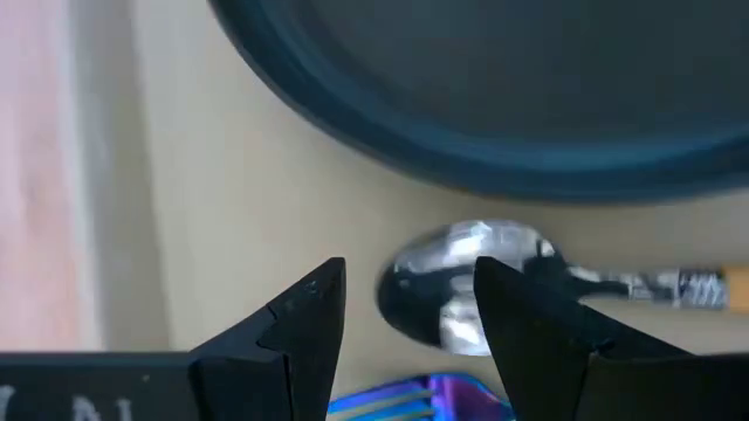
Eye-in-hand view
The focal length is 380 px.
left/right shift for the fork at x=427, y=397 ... 0.3 inches to the right
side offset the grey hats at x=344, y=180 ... not found
